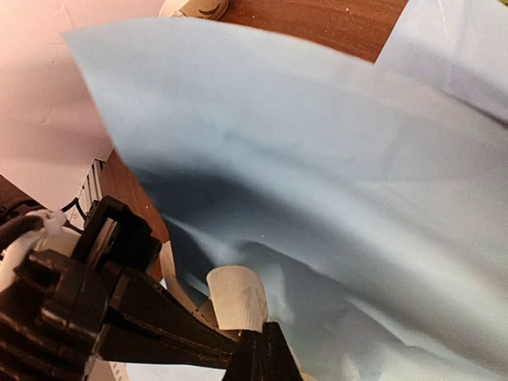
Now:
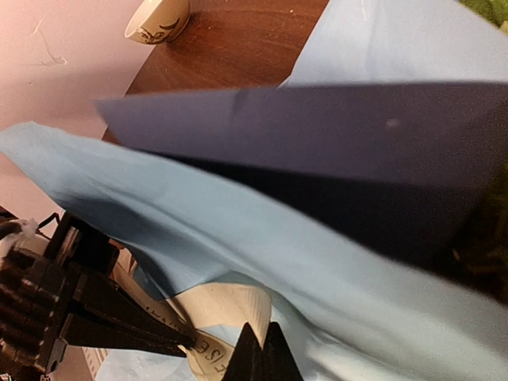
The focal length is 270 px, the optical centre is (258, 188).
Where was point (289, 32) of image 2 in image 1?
[346, 32]
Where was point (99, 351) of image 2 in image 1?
hidden
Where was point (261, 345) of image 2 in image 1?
on the gripper
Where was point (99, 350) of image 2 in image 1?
hidden
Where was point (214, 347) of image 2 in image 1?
hidden
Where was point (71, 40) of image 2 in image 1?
[99, 19]
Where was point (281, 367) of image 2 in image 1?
on the gripper
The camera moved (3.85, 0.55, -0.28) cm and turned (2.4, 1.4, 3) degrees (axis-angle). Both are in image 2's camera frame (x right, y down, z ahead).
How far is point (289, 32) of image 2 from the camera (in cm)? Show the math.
In image 1: (346, 32)
Lens distortion: too large to triangulate
Depth by eye ≈ 21.4 cm
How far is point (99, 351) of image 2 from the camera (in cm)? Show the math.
In image 1: hidden, so can't triangulate
Depth by eye ≈ 28.4 cm
